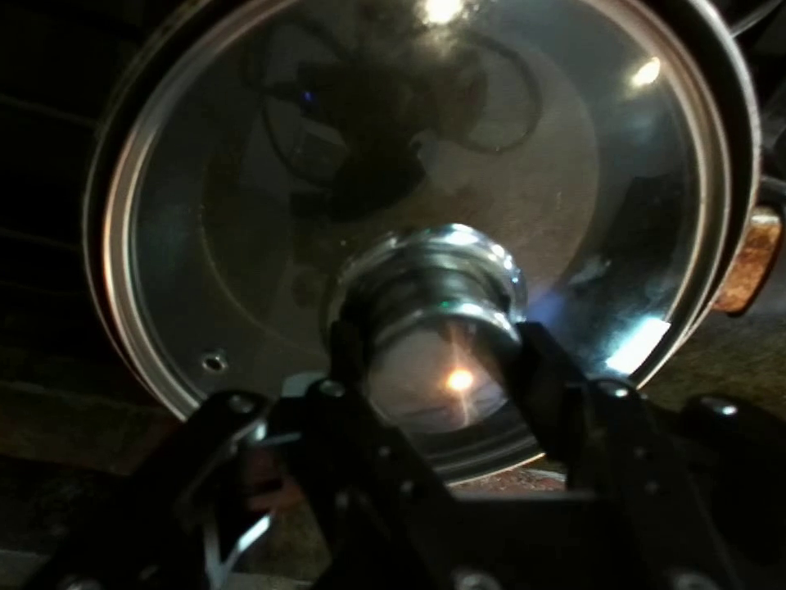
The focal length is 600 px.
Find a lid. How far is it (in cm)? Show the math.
Position in the image: (354, 120)
Edges: (107, 217), (726, 167)
Apparent size = sqrt((726 - 107)^2 + (217 - 167)^2) = 621 px
Physical size ≈ 17.2 cm
Depth = focal length * physical size / apparent size = 600 * 17.2 / 621 = 16.6 cm
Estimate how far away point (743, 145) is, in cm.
16.1
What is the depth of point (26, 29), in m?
0.19
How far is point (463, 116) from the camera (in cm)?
16.2
